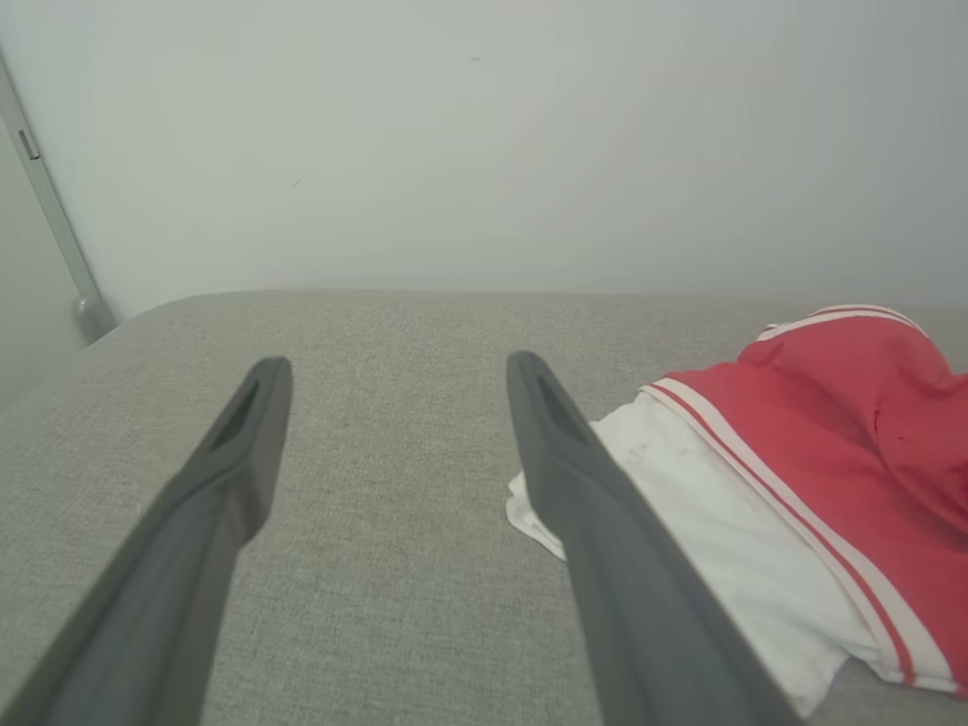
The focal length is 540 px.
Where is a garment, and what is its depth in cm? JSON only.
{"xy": [779, 594], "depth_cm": 19.4}
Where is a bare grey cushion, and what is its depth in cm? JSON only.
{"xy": [400, 635], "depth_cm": 19.5}
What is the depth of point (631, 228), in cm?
57.2
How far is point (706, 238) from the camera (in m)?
0.561
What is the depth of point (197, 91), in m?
0.594
